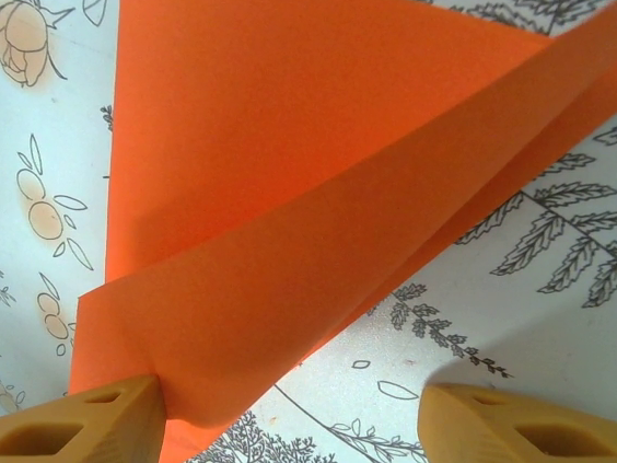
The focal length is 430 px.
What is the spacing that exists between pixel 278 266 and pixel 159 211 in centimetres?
3.2

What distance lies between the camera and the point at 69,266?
117mm

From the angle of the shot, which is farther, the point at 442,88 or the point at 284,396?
the point at 284,396

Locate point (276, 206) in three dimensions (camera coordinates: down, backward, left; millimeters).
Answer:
(-5, -83, 6)

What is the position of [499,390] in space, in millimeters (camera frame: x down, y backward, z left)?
(31, -83, -37)

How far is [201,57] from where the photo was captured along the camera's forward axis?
0.257ft

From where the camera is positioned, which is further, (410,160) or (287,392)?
(287,392)

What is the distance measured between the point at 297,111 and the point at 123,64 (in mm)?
39

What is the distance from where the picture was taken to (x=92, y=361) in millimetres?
105

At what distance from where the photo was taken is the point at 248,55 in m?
0.075

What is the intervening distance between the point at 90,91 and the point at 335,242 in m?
0.064

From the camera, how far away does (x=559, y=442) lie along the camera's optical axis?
7.3 cm

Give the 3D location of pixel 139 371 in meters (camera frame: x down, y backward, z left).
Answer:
(0.032, -0.096, 0.038)

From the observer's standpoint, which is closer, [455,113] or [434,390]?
[455,113]

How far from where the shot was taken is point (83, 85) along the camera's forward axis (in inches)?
3.66

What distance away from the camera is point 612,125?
0.062 meters

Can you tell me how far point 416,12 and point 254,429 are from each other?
0.103m

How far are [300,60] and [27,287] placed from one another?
0.111m

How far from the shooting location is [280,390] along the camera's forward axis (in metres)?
0.105

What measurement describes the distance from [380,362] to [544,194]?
0.151 ft

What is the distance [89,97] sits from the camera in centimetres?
9.3
